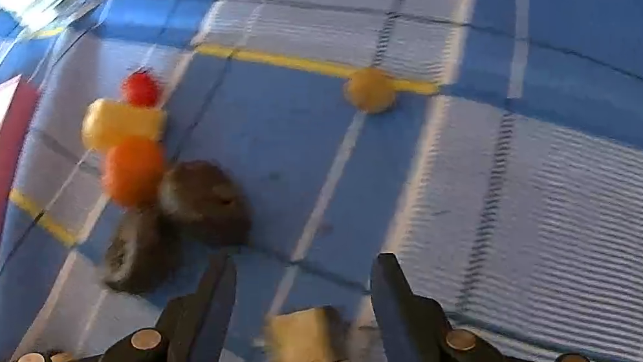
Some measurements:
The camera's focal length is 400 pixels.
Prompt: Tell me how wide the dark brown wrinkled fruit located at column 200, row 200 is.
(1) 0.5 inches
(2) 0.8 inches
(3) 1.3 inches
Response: (3) 1.3 inches

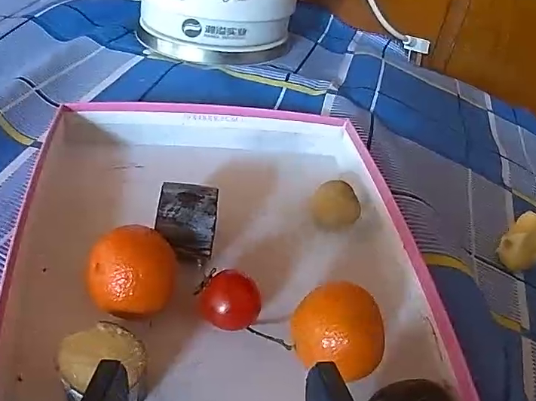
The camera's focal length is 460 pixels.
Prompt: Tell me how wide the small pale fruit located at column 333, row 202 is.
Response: 1.1 inches

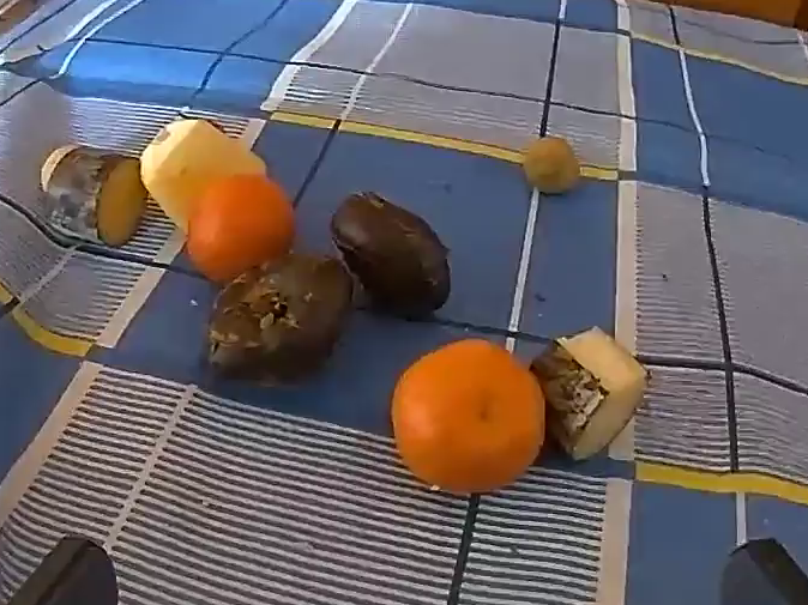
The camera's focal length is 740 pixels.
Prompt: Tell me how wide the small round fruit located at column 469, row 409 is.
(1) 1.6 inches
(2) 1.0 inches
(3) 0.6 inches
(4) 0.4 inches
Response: (1) 1.6 inches

